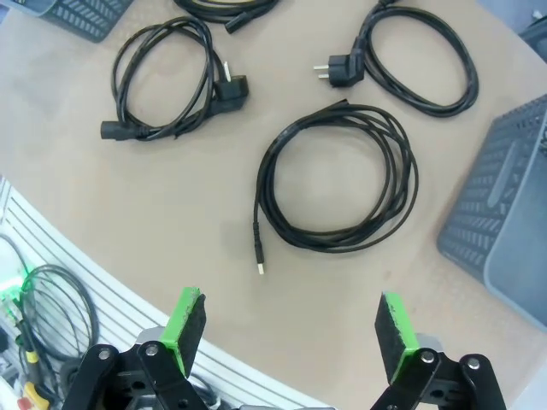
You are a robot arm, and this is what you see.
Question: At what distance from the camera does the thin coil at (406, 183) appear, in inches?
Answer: It's about 12.6 in away.

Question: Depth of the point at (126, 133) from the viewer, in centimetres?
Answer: That's 31.8 cm.

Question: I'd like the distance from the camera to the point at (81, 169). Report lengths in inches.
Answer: The point at (81, 169) sits about 14.0 in away.

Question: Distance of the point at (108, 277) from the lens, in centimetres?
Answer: The camera is 51.4 cm from the point at (108, 277).

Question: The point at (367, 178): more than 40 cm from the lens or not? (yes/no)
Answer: no

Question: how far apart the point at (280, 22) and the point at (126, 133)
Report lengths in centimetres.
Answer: Looks like 22.4 cm.

